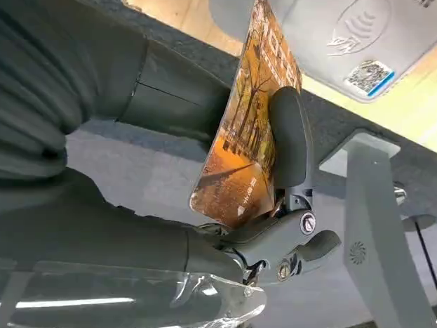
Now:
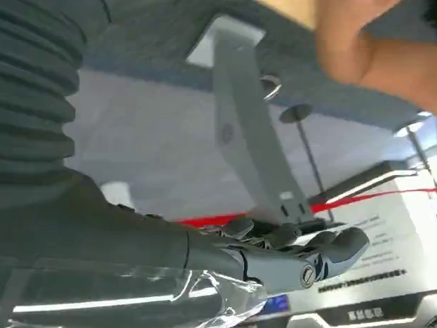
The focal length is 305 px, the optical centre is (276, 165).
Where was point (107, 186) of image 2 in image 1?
hidden
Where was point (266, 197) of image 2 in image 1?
out of view
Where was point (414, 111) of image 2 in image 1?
out of view
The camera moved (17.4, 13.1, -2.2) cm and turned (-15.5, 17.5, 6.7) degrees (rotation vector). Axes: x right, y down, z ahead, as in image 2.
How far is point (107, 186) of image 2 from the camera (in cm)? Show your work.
Match in image 1: hidden, so can't triangulate
Estimated depth ≈ 278.6 cm
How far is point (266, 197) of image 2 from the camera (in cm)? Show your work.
Match in image 1: out of view, so can't triangulate
Estimated depth ≈ 116.5 cm
